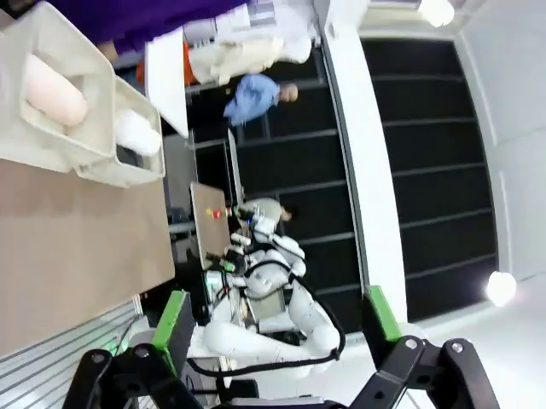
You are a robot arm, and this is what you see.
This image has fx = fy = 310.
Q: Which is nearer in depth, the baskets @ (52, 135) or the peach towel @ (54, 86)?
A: The baskets
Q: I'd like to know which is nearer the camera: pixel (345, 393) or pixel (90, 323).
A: Pixel (90, 323)
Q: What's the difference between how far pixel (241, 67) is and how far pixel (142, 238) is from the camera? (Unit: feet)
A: 3.5 ft
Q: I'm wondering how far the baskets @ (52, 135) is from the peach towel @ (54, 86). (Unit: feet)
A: 0.5 ft
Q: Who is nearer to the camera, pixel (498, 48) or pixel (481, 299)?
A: Pixel (498, 48)
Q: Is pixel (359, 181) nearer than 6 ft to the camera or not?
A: No
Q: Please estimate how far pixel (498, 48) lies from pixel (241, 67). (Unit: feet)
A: 13.3 ft
